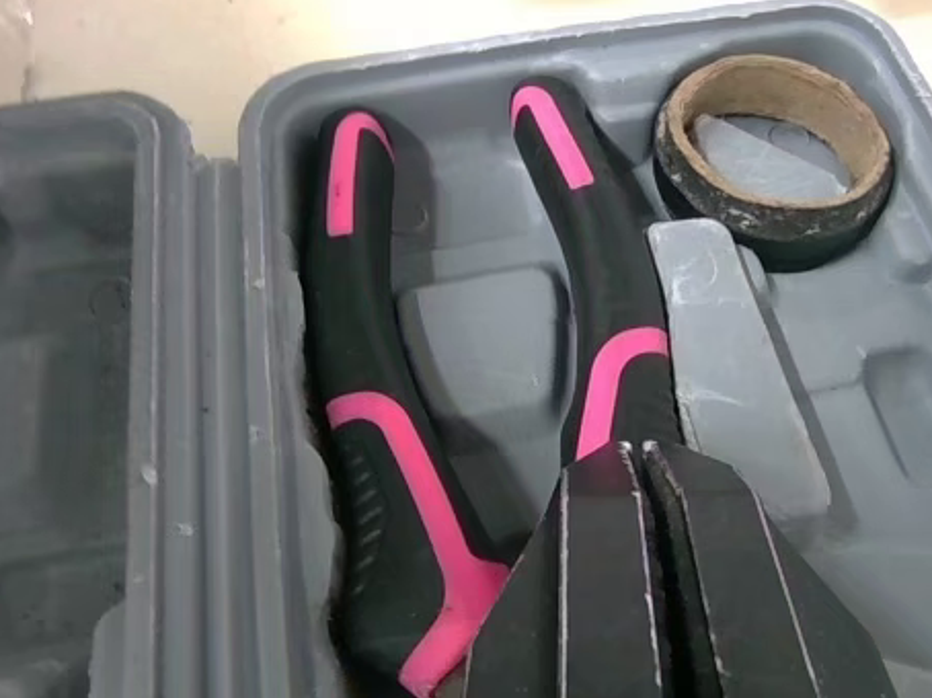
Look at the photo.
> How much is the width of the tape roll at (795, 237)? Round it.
4 cm
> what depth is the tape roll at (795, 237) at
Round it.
13 cm
